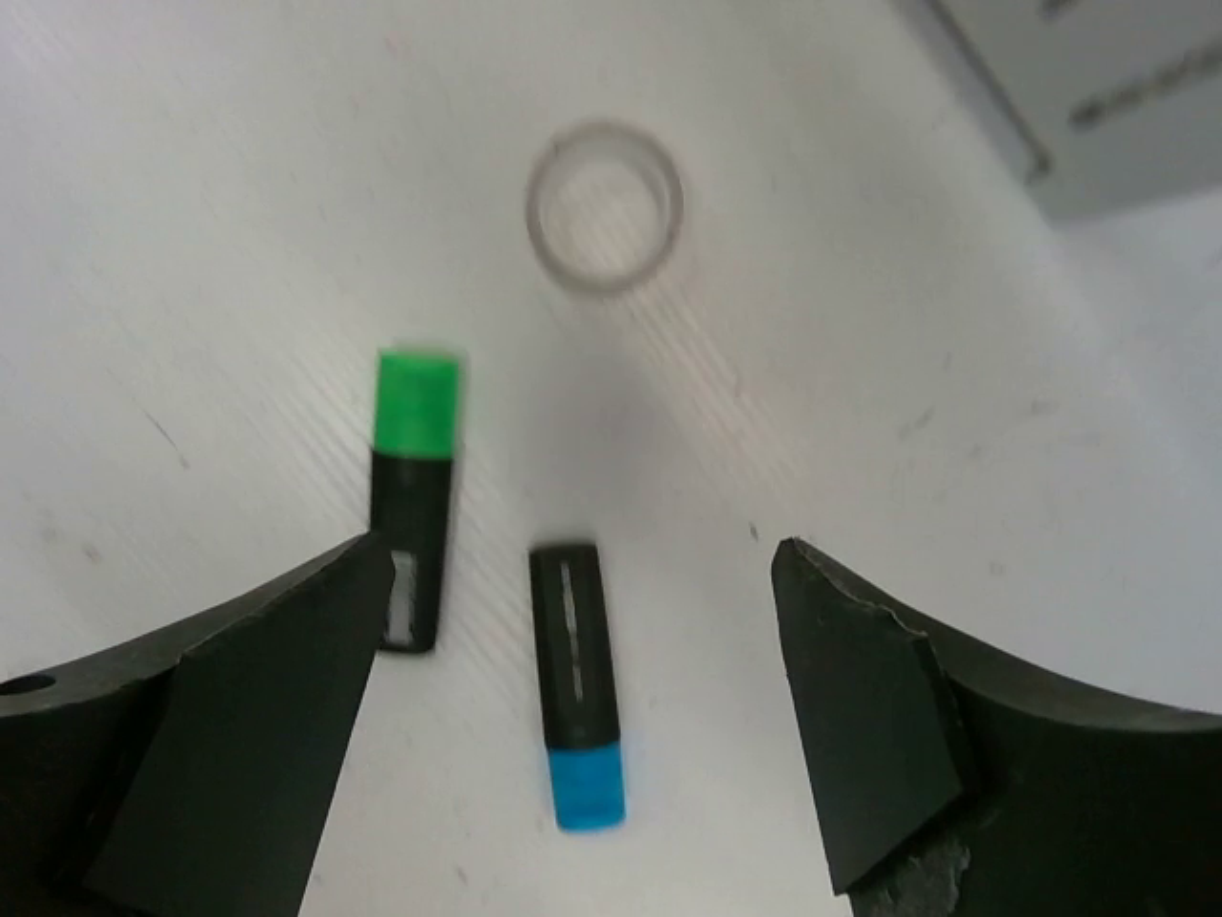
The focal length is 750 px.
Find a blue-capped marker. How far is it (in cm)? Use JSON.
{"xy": [566, 577], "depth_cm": 25.0}
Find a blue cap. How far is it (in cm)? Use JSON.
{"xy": [587, 778], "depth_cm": 26.1}
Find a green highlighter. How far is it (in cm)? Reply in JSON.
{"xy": [417, 381], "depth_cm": 23.4}
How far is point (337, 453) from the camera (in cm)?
25.3
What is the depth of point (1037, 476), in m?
0.26
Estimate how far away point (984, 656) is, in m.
0.09
